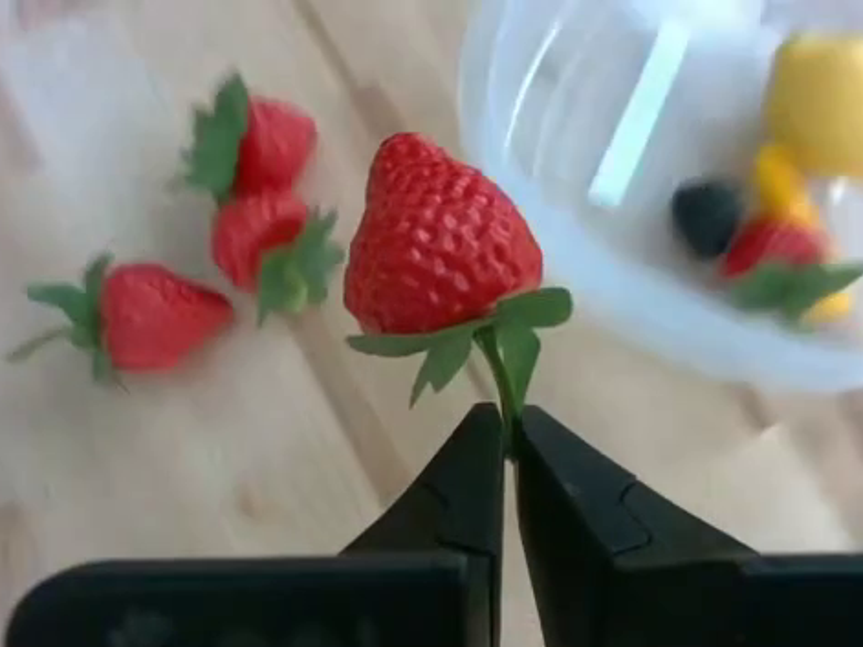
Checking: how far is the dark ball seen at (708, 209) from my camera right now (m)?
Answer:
Roughly 0.193 m.
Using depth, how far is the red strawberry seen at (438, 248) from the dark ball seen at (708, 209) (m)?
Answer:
approx 0.122 m
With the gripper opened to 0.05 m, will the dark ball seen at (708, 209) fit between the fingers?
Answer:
yep
